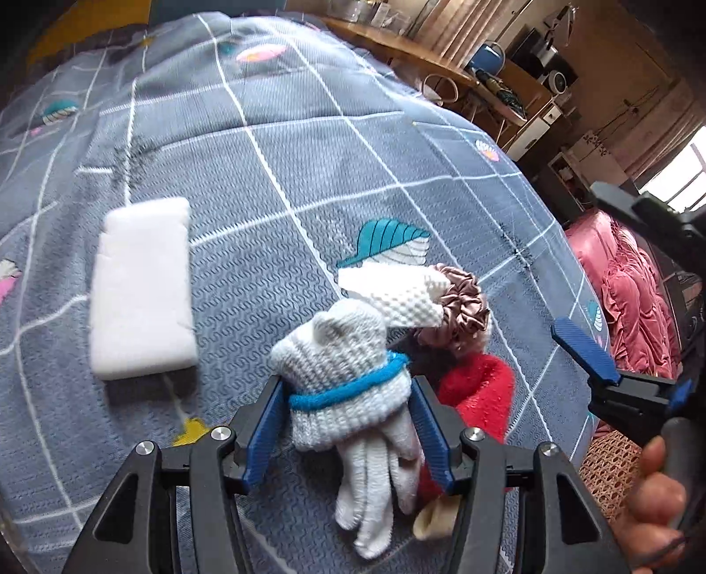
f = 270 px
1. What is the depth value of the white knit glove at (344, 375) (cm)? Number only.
10.0
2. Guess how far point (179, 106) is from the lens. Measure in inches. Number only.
6.6
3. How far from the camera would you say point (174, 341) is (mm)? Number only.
101
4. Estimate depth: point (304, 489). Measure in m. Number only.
0.108
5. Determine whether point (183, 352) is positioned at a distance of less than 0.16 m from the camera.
yep
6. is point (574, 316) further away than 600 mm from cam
nope
